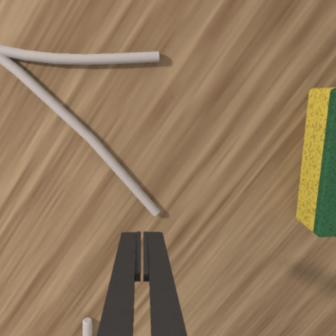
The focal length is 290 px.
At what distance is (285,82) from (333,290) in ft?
0.557

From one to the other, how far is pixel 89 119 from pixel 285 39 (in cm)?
13.4

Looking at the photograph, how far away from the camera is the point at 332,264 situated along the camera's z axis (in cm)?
23.6

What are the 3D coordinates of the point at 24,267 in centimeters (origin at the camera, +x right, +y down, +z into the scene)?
(-10.6, 7.3, 21.1)

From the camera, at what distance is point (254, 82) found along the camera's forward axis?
0.194 meters

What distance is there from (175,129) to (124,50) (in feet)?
0.193

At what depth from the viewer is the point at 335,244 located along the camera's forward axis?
23.2 cm

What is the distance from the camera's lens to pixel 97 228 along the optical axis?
0.209 meters

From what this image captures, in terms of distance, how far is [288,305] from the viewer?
24.3cm

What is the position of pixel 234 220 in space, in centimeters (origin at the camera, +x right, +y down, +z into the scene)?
(4.9, 3.8, 21.8)

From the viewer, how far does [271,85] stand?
19.5cm

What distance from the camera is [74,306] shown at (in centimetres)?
22.4

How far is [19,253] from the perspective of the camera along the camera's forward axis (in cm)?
20.8

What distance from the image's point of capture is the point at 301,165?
209 mm

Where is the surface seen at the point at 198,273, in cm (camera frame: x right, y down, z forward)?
(2.3, 8.1, 22.7)

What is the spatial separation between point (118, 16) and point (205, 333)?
0.244 m

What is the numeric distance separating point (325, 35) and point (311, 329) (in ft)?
0.746
